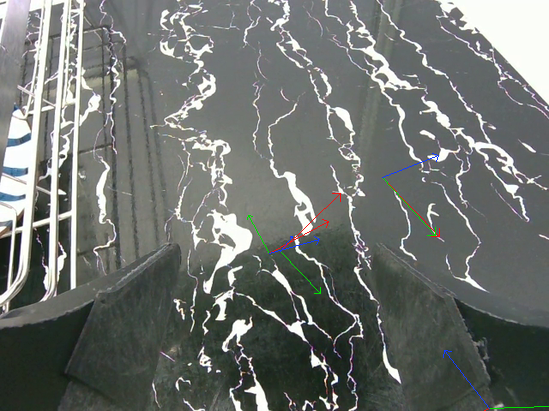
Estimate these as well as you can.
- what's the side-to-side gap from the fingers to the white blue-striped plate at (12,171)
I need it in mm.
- Left: 191 millimeters.
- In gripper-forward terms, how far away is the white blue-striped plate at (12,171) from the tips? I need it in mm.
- 96 millimeters.
